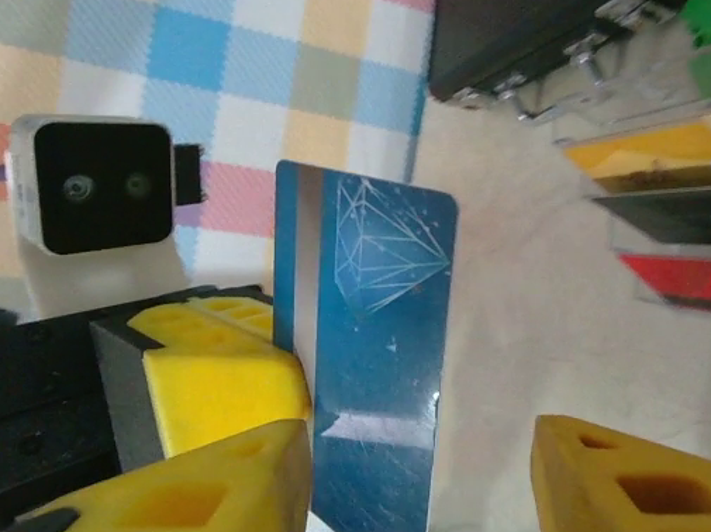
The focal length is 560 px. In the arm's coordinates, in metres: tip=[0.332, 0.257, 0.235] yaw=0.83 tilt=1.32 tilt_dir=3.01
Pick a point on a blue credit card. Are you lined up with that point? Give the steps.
Blue credit card: pixel (369, 324)
Going straight down, the gripper lands: right of the image
Offset right in the image ≈ -0.013 m
Offset up in the image ≈ 0.025 m
Image right, in the arm's axes = (cos(yaw), sin(yaw)) = (cos(0.83), sin(0.83)) = (0.675, 0.738)
Image up, in the arm's axes = (-sin(yaw), cos(yaw)) = (-0.738, 0.675)
Move = offset right · image right + offset up · image up = -0.013 · (0.675, 0.738) + 0.025 · (-0.738, 0.675) = (-0.027, 0.007) m
New position = tip + move = (0.332, 0.257) + (-0.027, 0.007) = (0.305, 0.264) m
Distance to move = √((-0.027)² + 0.007²) = 0.028 m
Lined up (within 0.02 m)? 0.028 ≥ 0.02, so no
